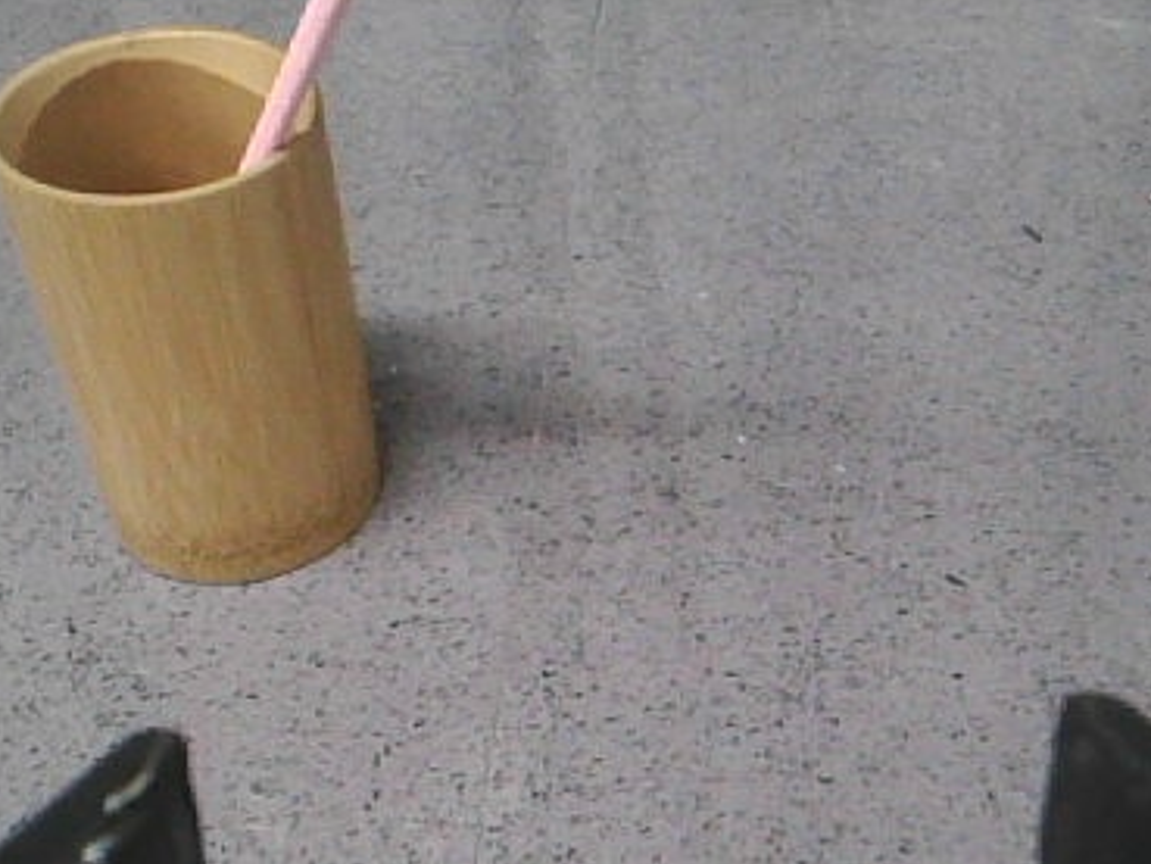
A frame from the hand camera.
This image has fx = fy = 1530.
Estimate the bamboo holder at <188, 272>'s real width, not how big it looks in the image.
74 mm
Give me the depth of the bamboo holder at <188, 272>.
350 mm
